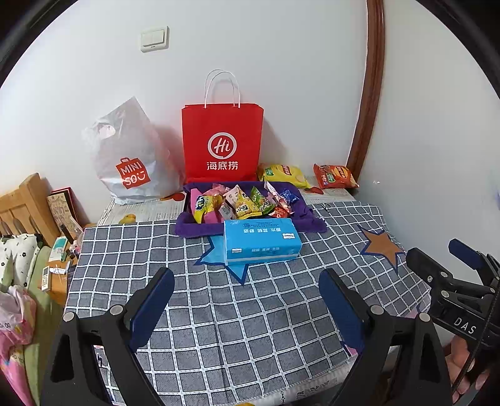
Prompt: what length is the blue tissue pack
Response: 154 millimeters

Prompt: How wide do my fingers need to spread to hold the blue tissue pack?
Response: 93 millimeters

Prompt: Which is further off, the blue tissue pack or the purple tray?
Response: The purple tray

Prompt: Compute the norm of the vector from the yellow chip bag @ (x=273, y=172) to the red paper bag @ (x=221, y=136).
Response: 229 millimeters

